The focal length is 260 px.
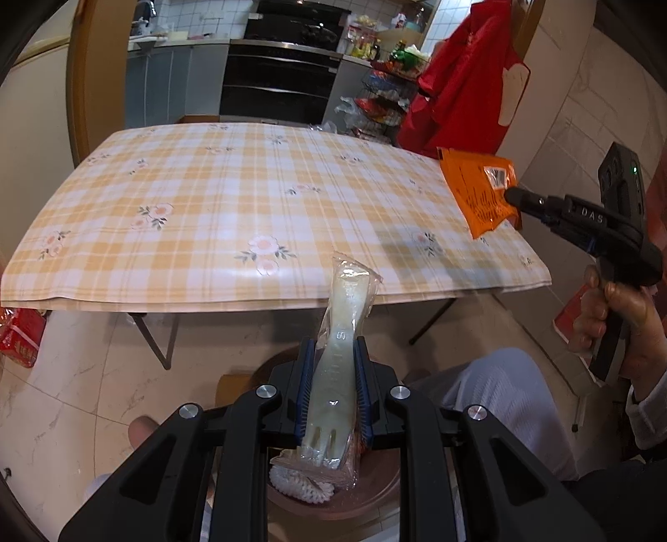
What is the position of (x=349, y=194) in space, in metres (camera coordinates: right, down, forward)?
(0.033, -0.152, 0.456)

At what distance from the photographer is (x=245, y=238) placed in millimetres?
314

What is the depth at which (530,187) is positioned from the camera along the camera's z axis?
2.906ft

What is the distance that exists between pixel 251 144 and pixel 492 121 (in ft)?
2.686

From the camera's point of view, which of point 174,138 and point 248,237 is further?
point 174,138

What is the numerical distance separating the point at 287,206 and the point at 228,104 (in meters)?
2.000

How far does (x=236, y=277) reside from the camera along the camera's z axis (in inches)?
10.77

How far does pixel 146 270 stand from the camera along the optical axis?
0.787ft

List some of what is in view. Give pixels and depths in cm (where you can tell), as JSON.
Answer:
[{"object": "white foam net", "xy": [292, 483]}, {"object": "round brown waste bin", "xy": [374, 488], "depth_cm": 27.1}, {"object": "clear wrapper", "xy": [338, 367]}]

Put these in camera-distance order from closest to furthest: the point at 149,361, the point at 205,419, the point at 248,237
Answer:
the point at 205,419, the point at 248,237, the point at 149,361

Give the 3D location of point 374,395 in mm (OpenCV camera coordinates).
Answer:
(14, 39, 78)

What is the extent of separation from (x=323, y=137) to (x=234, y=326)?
62.1cm

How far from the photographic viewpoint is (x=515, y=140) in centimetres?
77.7

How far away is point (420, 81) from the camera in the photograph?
76.4cm

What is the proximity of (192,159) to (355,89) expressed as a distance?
6.129 feet

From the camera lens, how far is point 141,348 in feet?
1.948

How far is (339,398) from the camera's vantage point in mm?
103

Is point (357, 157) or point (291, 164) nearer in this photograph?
point (291, 164)
